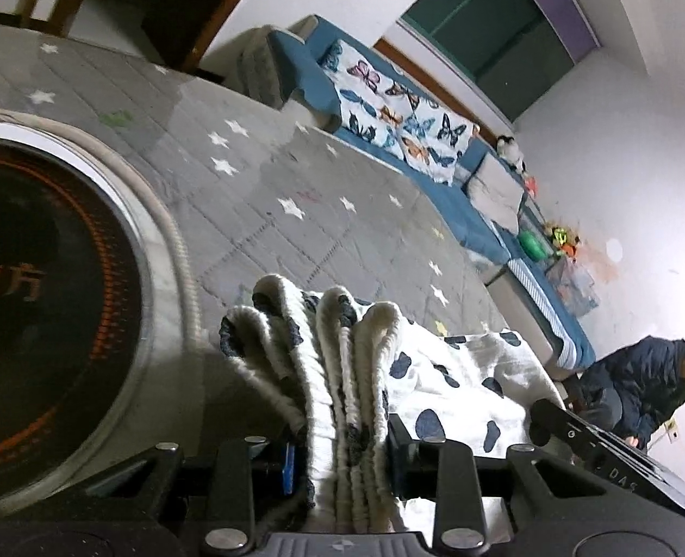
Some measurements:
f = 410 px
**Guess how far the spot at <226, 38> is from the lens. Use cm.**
175.9 centimeters

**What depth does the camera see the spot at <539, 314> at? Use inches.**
90.4 inches

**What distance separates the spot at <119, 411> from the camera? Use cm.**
15.4 centimeters

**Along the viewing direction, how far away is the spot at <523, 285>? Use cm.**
239.0 centimeters

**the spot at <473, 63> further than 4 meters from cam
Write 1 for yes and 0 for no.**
0

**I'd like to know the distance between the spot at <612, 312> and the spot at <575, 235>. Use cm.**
68.2 centimeters

